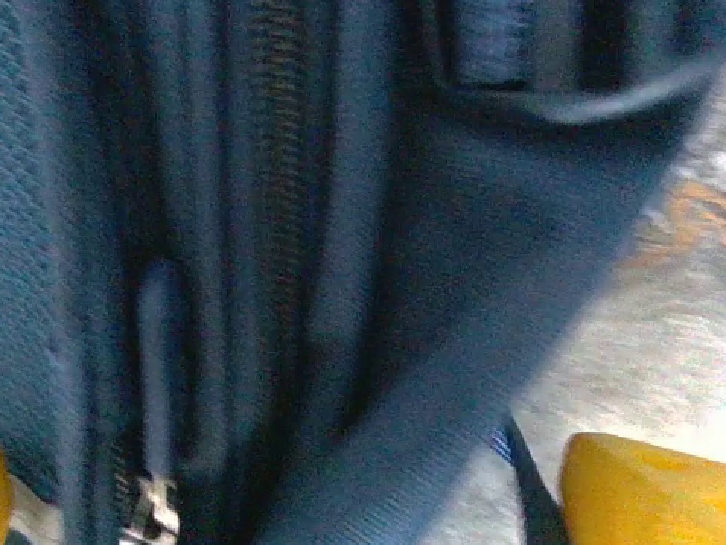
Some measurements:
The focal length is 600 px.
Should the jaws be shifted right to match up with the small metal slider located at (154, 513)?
No.

